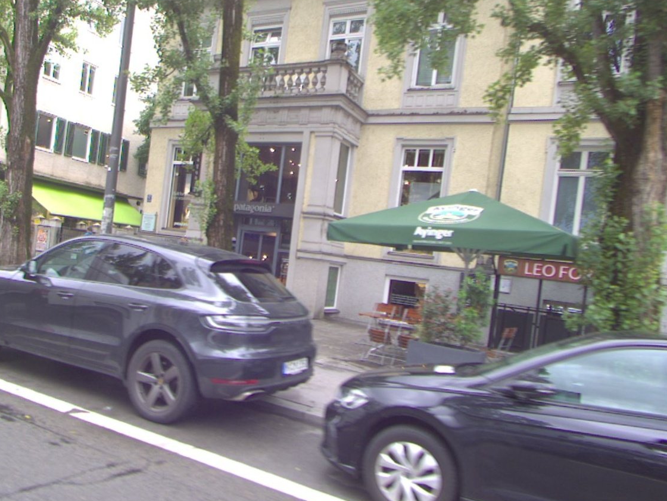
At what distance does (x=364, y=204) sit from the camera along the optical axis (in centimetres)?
1679

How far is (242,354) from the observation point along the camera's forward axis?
4.94 m

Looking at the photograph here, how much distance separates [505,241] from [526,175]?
7.46 metres

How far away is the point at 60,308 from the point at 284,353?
2.37 meters

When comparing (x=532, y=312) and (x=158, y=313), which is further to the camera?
(x=532, y=312)

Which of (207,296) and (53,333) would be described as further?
(53,333)

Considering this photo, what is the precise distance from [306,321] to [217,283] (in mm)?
1055

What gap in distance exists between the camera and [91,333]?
553cm

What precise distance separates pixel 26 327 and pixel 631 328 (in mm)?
7228

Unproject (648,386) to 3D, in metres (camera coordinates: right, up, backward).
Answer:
(1.81, -0.76, -3.67)

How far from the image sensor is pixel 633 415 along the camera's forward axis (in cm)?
361

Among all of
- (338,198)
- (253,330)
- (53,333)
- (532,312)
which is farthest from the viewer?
(338,198)

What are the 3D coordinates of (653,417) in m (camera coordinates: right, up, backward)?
(1.75, -0.89, -3.48)

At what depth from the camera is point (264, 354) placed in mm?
5088

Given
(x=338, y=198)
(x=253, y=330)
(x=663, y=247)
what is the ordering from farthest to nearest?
(x=338, y=198)
(x=663, y=247)
(x=253, y=330)

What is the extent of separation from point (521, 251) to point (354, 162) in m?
9.30

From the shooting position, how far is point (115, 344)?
5.38m

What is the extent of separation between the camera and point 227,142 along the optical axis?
35.7 feet

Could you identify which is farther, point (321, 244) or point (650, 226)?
point (321, 244)

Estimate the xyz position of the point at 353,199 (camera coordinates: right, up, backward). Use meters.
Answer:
(0.51, 1.37, -16.92)

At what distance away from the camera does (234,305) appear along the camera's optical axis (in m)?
5.08

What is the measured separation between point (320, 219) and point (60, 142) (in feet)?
57.1

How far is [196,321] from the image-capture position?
5013 mm
